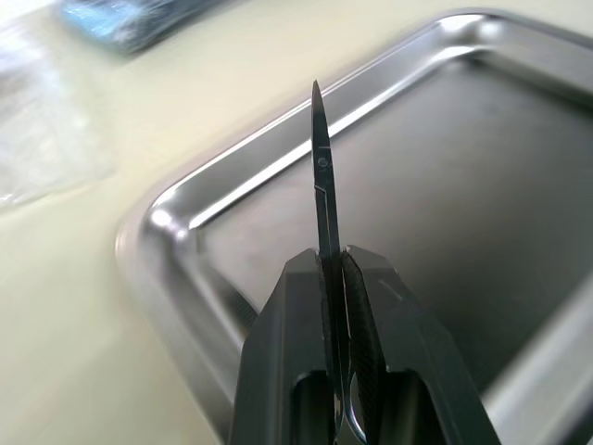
Using depth, how far is the spot at pixel (155,59) from the spot at pixel (321,319)?
0.344 meters
Using depth, how far is the spot at pixel (169,36) from the spot at pixel (230,309)?
0.303 meters
Using depth, how far is the spot at pixel (525,360) from the spot at pixel (304,152)?
0.159 meters
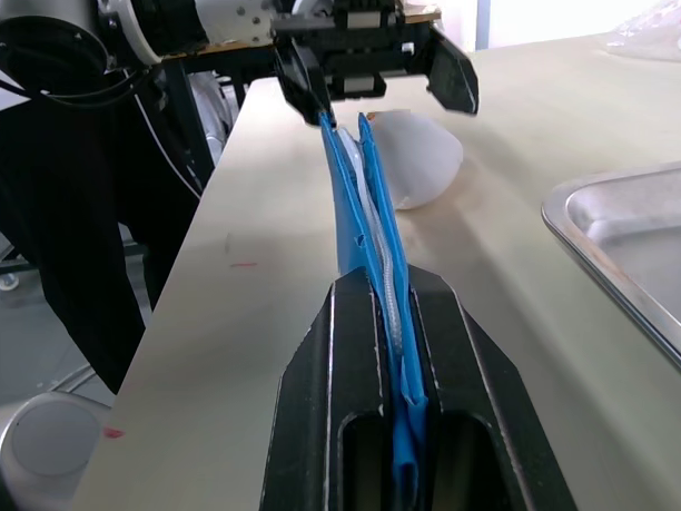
Using depth, how far is the spot at pixel (39,27) from the spot at pixel (256,304)?
0.216 meters
Using depth, how far is the spot at pixel (85,428) from the spot at pixel (107,252)?
0.528 meters
Using depth, how far is the spot at pixel (207,213) from the spot at pixel (438,163)?
0.169 meters
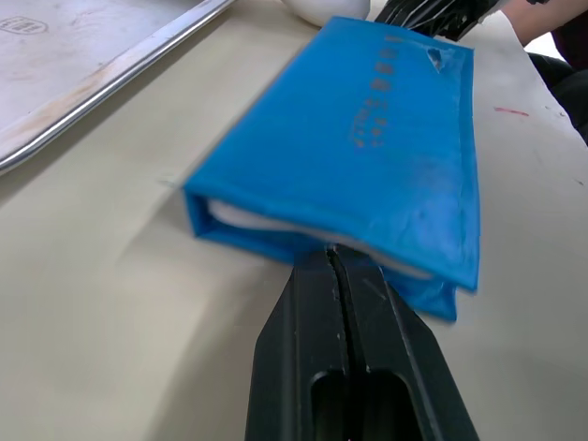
Using depth, how far is the spot at pixel (345,280) from the spot at pixel (314,65)?
0.112 meters
Using depth, how far is the spot at pixel (267,338) from the spot at pixel (188,58)?
0.168 meters
Using depth, how far is the spot at pixel (431,305) from the spot at pixel (36,51)?
0.208 meters
